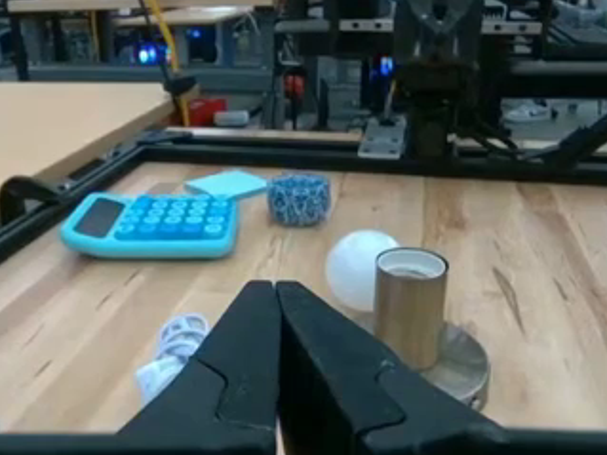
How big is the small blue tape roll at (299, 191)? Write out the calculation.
True span: about 5.7 cm
Edges: (269, 199), (330, 199)
Span in pixels = 330 - 269 = 61 px
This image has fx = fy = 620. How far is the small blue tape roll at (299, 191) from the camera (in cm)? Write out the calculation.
Distance = focal length * true span / span in pixels = 620 * 5.7 / 61 = 57.9 cm
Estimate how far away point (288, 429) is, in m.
0.09
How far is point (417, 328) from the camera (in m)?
0.34
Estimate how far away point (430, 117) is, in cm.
72.2
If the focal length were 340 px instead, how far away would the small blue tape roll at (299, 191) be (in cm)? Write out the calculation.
Distance = focal length * true span / span in pixels = 340 * 5.7 / 61 = 31.8 cm
